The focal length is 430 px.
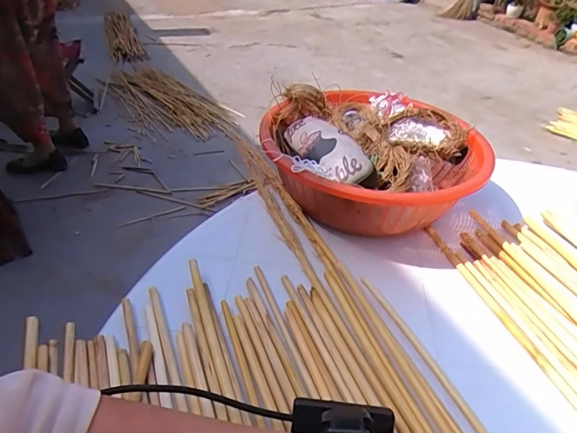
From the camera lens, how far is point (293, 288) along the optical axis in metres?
0.424

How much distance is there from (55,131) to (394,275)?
201.2 cm

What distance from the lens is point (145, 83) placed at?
2.452 metres

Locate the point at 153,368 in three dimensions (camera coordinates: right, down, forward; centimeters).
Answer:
(-11.0, 12.4, 34.9)

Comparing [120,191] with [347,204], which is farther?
[120,191]

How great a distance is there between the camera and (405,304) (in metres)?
0.429

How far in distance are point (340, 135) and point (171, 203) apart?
4.277ft

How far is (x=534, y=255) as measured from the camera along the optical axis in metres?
0.479

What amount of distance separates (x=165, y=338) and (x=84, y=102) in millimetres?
2295

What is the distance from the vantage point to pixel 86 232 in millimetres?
1543

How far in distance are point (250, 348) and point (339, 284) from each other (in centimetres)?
10.9

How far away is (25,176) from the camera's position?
176.1 cm

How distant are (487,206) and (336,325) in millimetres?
286

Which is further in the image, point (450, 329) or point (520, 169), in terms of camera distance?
point (520, 169)

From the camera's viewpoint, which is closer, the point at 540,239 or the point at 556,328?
the point at 556,328

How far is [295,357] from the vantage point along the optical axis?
36.9 cm

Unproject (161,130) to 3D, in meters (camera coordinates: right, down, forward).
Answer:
(-0.631, -0.428, 2.136)

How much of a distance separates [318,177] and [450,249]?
7.14 inches

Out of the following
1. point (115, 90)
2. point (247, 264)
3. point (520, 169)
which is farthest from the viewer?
point (115, 90)

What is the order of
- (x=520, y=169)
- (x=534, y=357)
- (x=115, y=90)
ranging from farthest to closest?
(x=115, y=90) → (x=520, y=169) → (x=534, y=357)

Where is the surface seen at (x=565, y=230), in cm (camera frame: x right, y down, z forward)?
(33.0, 1.7, 51.2)

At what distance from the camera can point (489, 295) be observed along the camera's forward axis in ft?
1.399

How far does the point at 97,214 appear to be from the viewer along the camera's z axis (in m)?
1.678
